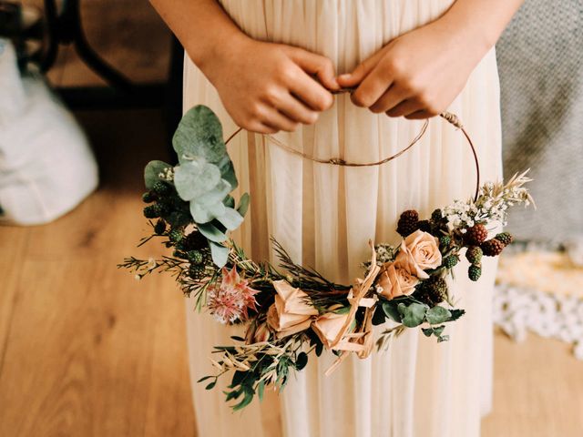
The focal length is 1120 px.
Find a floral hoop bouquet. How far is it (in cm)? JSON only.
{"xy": [295, 288], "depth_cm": 94.4}
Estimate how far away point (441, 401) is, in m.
1.103
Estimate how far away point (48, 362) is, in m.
1.443
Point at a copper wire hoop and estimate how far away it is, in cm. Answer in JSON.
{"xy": [386, 159], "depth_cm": 89.9}
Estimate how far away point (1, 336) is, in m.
1.476
